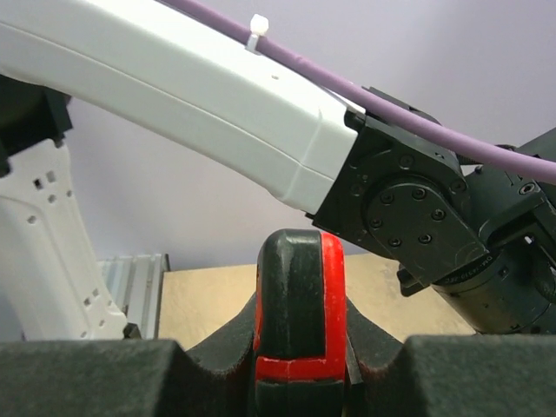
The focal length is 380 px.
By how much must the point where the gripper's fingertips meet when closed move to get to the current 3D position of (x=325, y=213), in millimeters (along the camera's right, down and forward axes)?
(13, -26, 30)

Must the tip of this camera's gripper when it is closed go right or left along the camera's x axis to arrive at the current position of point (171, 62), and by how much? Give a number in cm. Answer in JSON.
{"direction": "left", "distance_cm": 5.4}

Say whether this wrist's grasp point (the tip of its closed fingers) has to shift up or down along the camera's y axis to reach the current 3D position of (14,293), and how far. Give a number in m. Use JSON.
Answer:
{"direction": "down", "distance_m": 0.032}

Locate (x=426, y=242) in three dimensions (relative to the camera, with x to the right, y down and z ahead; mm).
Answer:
(69, 16, 168)

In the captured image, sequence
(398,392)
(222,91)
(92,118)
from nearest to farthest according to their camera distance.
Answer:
(398,392) → (222,91) → (92,118)

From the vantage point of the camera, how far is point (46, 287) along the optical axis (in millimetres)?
277

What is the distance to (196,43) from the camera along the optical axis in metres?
0.16

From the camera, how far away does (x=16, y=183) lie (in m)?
0.24

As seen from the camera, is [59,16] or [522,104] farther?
[522,104]

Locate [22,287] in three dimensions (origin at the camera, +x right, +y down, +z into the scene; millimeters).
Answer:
(-180, 56, 277)

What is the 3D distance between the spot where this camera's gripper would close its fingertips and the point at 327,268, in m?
0.07

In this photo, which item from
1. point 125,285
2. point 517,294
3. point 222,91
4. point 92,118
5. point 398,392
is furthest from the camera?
point 125,285

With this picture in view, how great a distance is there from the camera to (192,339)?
0.54m

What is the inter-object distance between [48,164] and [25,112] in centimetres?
3.4

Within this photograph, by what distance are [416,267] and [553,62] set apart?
25.37 inches

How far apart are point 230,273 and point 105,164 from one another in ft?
0.85

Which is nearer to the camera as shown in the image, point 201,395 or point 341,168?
point 201,395

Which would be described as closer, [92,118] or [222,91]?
[222,91]

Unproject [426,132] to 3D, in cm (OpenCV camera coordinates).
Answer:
(6.1, -3.1, 15.2)

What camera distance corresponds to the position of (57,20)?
0.17 meters

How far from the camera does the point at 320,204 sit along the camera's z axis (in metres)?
0.18

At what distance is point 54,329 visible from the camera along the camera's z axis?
298 millimetres

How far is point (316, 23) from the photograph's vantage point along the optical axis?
510 millimetres

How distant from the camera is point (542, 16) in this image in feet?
1.82

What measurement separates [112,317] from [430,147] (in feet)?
0.98

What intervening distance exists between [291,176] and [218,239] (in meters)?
0.52

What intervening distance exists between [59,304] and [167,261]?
0.40 meters
